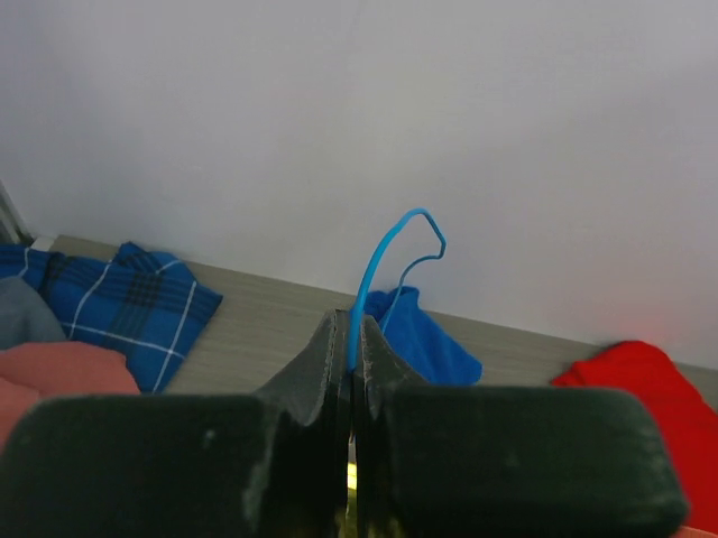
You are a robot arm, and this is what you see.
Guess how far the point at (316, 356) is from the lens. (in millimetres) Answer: 100 mm or so.
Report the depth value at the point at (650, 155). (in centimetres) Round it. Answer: It's 41 cm away.
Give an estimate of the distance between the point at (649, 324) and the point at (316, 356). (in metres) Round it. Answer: The distance is about 0.66 m.
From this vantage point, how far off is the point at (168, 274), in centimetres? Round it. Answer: Around 53 cm.
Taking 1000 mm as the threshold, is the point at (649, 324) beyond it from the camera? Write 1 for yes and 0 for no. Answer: 0
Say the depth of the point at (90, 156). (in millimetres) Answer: It's about 474 mm away.
